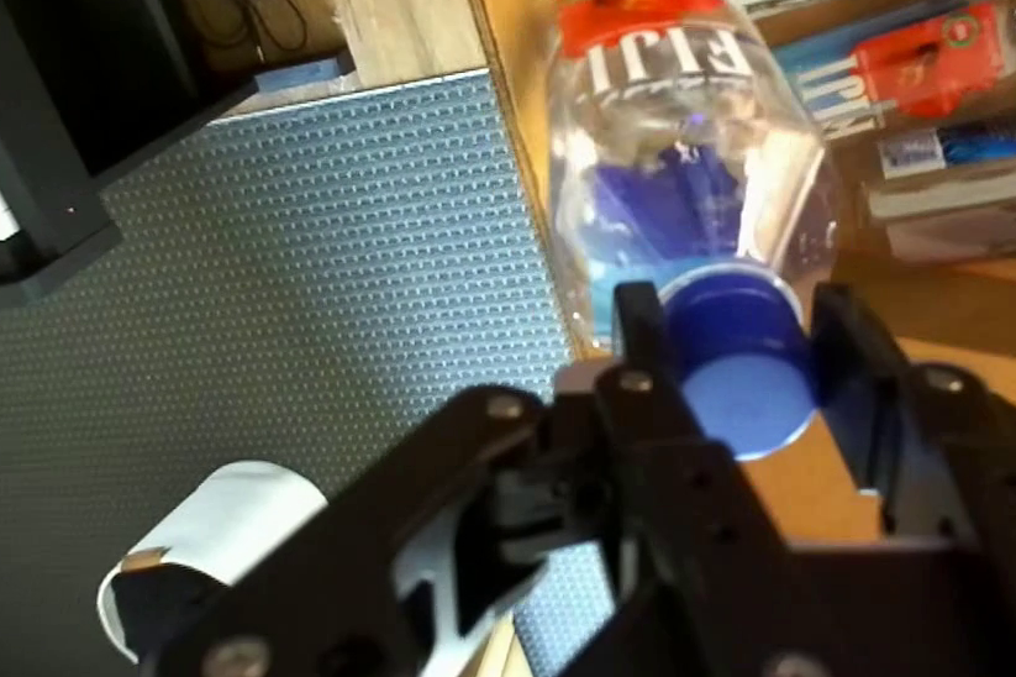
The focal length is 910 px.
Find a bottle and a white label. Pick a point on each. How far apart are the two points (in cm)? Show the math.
Bottle: at (687, 194), depth ≈ 20.0 cm
White label: at (911, 151), depth ≈ 45.5 cm
Difference across the image ≈ 14.8 cm
Depth difference = 45.5 − 20.0 = 25.5 cm
Straight-line distance = √(difference across the image² + depth difference²) = √(14.8² + 25.5²) = 29.5 cm
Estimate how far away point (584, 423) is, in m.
0.126
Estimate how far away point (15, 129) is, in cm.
91.9
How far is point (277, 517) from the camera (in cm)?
186.1
